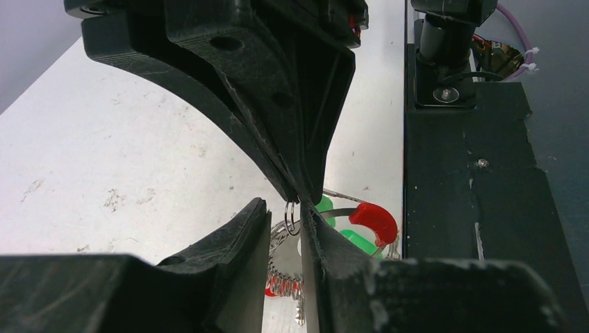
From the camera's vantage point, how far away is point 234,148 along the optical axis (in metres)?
0.396

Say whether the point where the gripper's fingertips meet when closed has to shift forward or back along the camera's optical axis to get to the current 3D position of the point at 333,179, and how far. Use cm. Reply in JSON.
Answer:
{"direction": "forward", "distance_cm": 19.3}

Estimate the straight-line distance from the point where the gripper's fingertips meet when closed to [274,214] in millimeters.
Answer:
185

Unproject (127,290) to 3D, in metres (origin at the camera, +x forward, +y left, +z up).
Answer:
(0.033, 0.019, -0.013)

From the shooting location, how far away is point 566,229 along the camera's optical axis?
268mm

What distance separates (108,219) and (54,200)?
0.335ft

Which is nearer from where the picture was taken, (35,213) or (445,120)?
(445,120)

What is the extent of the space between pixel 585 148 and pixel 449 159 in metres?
0.133

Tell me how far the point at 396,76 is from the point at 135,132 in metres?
0.394

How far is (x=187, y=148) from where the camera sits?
0.412 m

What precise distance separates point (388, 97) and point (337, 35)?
1.036ft

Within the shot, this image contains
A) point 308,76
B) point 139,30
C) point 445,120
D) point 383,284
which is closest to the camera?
point 383,284

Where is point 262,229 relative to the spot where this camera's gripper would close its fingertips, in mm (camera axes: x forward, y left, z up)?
(-29, 7, -7)

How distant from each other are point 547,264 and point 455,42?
266 millimetres

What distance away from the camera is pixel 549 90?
361mm

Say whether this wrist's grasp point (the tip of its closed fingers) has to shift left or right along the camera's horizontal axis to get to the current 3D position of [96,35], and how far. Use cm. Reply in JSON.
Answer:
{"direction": "left", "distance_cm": 4.9}

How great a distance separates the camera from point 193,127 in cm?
43.5

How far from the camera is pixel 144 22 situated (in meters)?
0.080

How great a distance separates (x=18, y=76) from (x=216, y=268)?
79.2cm

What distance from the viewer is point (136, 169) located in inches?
15.97

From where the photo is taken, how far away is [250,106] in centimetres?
10.7

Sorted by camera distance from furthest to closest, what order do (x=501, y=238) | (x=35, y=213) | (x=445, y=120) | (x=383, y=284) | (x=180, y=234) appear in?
(x=35, y=213) > (x=445, y=120) > (x=180, y=234) > (x=501, y=238) > (x=383, y=284)

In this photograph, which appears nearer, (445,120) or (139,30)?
(139,30)

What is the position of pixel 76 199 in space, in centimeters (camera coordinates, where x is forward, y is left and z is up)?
(39.4, 28.7, -3.9)

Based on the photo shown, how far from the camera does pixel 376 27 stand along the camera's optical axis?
1.644 feet

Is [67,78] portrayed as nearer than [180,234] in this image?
No

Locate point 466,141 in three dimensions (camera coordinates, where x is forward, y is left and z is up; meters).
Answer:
(0.339, -0.197, 0.032)
